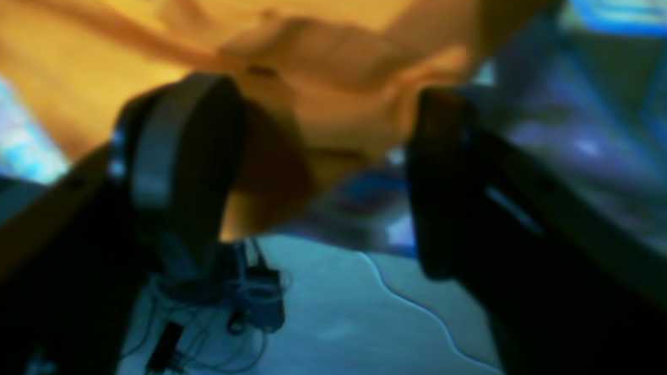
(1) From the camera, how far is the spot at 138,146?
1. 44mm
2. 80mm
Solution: 2
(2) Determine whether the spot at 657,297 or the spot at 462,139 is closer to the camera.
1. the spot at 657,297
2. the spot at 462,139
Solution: 1
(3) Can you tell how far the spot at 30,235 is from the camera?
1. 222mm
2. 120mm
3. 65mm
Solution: 3
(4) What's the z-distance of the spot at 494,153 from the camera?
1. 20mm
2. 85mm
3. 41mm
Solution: 2
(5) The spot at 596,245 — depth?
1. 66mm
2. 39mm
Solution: 1
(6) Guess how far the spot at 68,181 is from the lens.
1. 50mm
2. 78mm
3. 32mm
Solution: 2
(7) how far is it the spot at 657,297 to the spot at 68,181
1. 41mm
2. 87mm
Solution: 2
